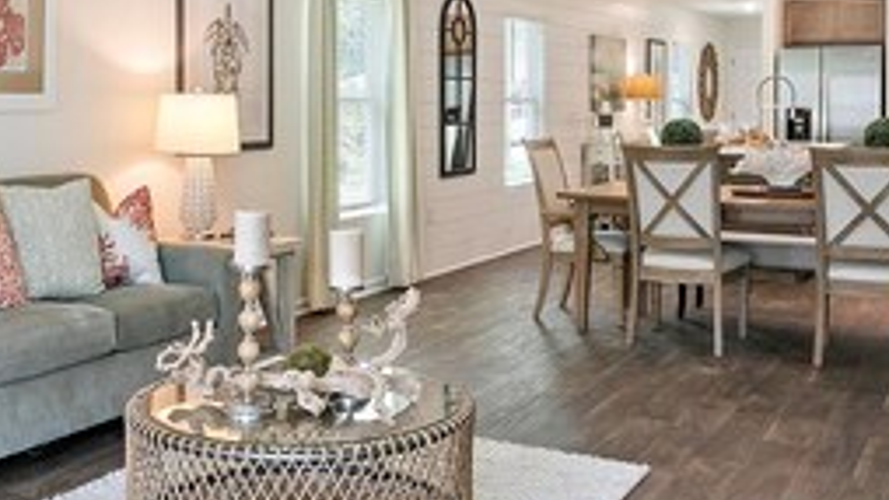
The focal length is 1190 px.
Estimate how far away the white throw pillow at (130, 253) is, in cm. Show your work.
Endpoints: (126, 218), (126, 284)
Actual span ≈ 26.6 cm
Span in pixels = 284 - 218 = 66 px
Depth = focal length × actual span / span in pixels = 1190 × 26.6 / 66 = 479.6 cm
